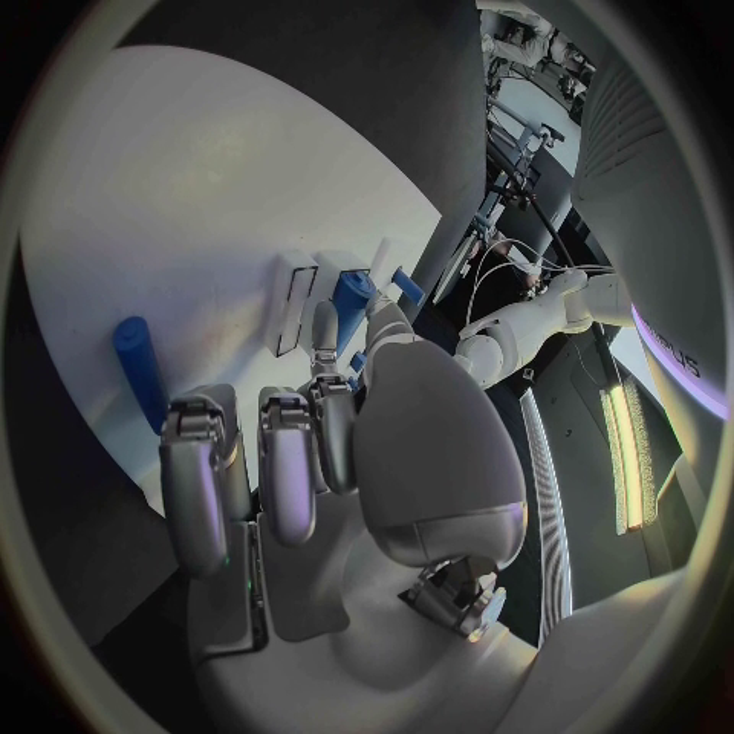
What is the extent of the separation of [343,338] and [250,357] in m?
0.07

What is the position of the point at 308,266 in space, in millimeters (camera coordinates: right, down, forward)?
(-29, -44, 105)

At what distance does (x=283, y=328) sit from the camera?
0.12 m

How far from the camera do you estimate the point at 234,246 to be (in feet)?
0.24

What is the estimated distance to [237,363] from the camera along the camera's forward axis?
11.8cm

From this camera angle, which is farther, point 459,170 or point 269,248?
point 459,170

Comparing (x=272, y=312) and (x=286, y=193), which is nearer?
(x=286, y=193)

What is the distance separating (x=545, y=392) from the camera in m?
1.99

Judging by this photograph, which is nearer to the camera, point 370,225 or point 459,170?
point 370,225

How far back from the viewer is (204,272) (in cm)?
6.9

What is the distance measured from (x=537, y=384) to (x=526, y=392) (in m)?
0.17

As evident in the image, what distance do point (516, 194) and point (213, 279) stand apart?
917mm

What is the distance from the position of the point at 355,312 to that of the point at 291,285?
49 mm

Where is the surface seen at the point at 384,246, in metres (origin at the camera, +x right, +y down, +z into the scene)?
(0.023, -0.092, 0.184)

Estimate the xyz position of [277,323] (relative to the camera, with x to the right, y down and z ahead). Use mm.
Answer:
(-50, -21, 117)

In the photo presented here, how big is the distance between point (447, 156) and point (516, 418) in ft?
9.11

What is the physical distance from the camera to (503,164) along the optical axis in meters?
0.47

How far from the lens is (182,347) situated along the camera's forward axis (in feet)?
0.25

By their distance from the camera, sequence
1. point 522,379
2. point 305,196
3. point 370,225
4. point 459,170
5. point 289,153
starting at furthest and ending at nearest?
1. point 522,379
2. point 459,170
3. point 370,225
4. point 305,196
5. point 289,153

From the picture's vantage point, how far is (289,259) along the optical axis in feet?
0.33

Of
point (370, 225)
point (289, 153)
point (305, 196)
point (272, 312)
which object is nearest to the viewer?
point (289, 153)

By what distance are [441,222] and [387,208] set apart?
0.20 meters

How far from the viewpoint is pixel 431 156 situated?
155mm
